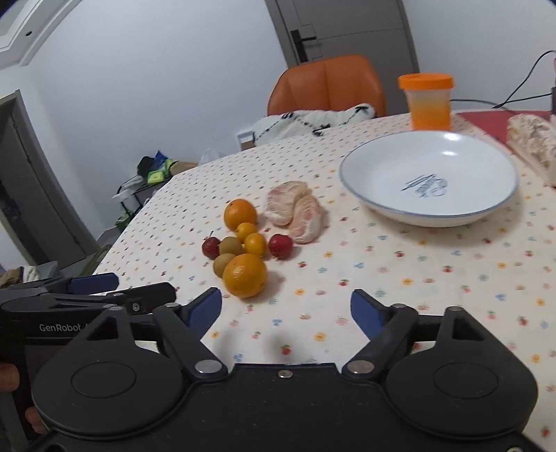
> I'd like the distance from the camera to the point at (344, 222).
The point at (344, 222) sits about 27.4 cm away.
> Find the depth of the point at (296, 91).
That's 95.1 cm.
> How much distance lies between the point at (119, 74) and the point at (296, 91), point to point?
Around 160.7 cm.
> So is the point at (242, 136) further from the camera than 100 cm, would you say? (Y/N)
Y.
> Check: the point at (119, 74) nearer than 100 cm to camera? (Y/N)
N.
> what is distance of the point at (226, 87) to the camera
Approximately 159.0 cm.
